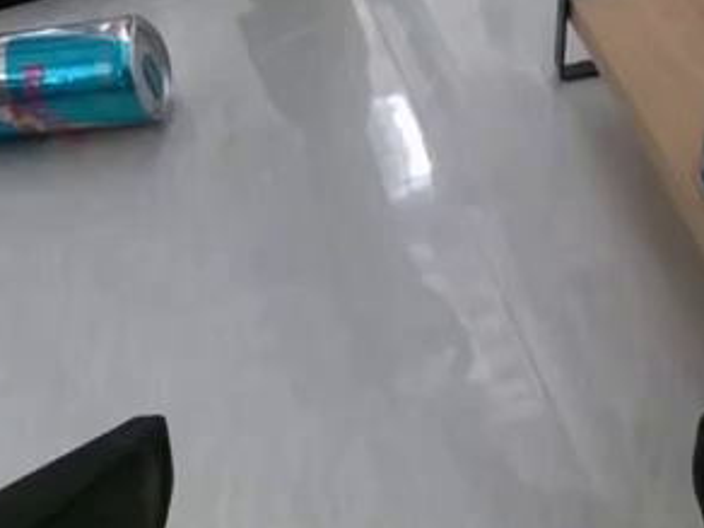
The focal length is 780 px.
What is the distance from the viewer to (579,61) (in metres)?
0.404

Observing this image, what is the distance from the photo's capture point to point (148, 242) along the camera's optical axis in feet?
1.230

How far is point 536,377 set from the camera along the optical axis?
11.43 inches

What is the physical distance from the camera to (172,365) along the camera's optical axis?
1.063ft

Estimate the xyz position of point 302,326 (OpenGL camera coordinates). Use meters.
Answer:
(-0.020, -0.027, -0.326)

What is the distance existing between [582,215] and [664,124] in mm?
53

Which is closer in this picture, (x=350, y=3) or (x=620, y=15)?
(x=620, y=15)

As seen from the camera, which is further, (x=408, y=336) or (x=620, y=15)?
(x=620, y=15)

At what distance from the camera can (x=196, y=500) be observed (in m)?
0.281

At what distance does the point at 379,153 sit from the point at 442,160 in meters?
0.032

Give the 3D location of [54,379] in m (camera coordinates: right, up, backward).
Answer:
(-0.127, -0.050, -0.330)

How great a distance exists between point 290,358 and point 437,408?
65mm

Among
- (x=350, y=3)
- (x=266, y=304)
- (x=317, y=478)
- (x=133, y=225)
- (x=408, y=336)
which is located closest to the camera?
(x=317, y=478)

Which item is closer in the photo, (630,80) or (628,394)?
(628,394)

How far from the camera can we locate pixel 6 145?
446mm

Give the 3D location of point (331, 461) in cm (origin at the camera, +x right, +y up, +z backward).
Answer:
(-0.7, -7.3, -28.2)

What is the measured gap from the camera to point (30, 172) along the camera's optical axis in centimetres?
42.7

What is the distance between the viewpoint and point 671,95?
313mm

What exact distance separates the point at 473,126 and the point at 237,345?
16.2cm

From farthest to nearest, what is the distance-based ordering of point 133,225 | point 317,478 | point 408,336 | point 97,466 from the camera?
point 133,225 > point 408,336 > point 317,478 > point 97,466

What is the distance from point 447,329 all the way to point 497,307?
0.023 meters

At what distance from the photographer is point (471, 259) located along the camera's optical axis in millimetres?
334

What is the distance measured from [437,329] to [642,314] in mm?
80
